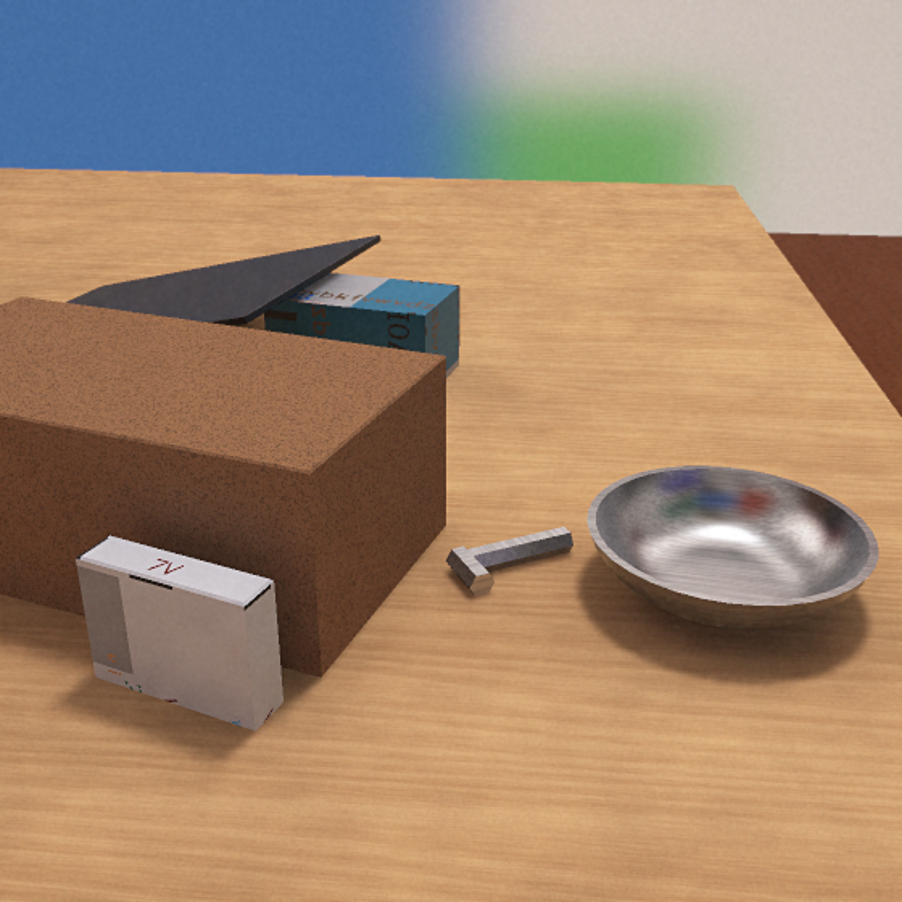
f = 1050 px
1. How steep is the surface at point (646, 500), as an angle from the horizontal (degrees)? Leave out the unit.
56
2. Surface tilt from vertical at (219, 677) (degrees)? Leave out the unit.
0
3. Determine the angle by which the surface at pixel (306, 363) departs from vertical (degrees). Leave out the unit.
90
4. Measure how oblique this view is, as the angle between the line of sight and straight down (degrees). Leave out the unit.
65
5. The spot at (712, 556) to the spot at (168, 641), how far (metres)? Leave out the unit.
0.199
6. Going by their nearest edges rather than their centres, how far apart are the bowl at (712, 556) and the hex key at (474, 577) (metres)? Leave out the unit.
0.014
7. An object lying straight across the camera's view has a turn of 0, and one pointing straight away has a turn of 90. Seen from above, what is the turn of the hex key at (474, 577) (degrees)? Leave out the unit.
25
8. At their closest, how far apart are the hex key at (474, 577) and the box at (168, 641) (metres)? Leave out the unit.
0.082
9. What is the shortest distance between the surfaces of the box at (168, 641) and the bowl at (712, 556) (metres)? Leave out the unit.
0.113
